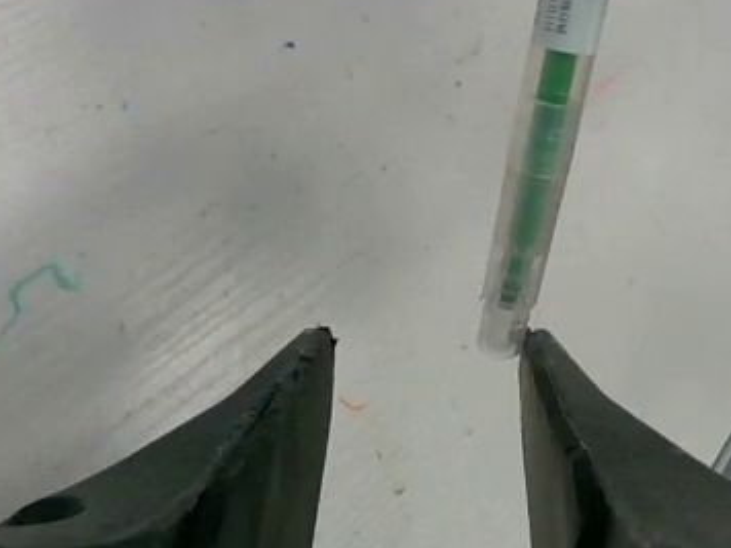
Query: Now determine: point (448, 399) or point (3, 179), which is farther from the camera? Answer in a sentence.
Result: Between point (448, 399) and point (3, 179), the more distant from the lens is point (448, 399).
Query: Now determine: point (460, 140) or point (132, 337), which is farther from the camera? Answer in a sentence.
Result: Between point (460, 140) and point (132, 337), the more distant from the lens is point (460, 140).
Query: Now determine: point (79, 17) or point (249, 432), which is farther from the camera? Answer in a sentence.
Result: Between point (79, 17) and point (249, 432), the more distant from the lens is point (79, 17).
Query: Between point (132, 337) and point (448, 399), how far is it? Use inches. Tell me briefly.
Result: Straight-line distance, point (448, 399) to point (132, 337): 4.1 inches.
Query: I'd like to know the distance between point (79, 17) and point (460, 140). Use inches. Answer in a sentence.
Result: Taking depth into account, point (79, 17) and point (460, 140) are 5.0 inches apart.
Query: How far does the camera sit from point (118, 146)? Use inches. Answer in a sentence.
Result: The scene depth at point (118, 146) is 8.4 inches.
